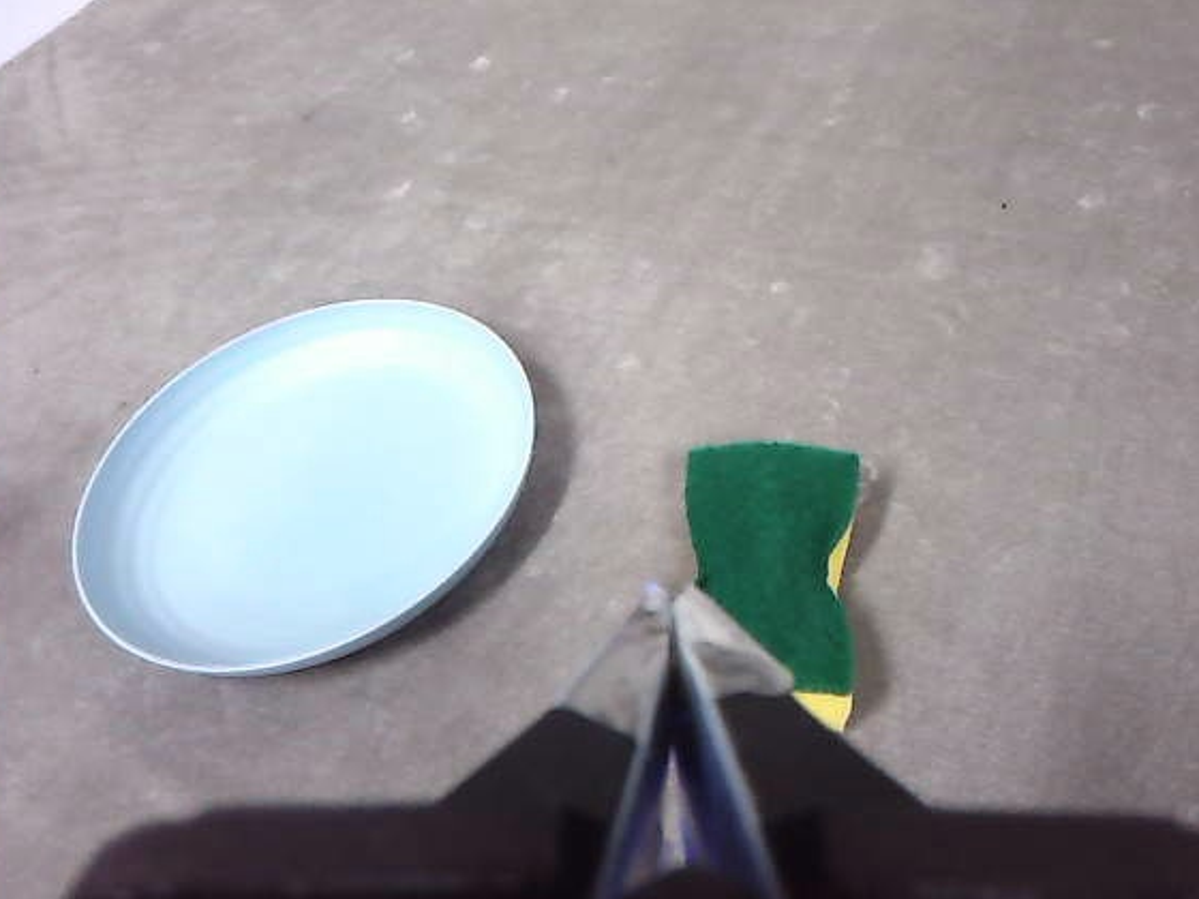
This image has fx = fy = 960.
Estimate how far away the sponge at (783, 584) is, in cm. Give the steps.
True size ≈ 5.2 cm
Edges: (696, 583), (838, 586)
Size in the image = √((838 − 696)² + (586 − 583)²) = 142 px
Depth = focal length × true size ÷ size in the image = 960 × 5.2 ÷ 142 = 35.2 cm
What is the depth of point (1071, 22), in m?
0.591
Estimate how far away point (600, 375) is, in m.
0.462
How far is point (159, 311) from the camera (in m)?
0.547
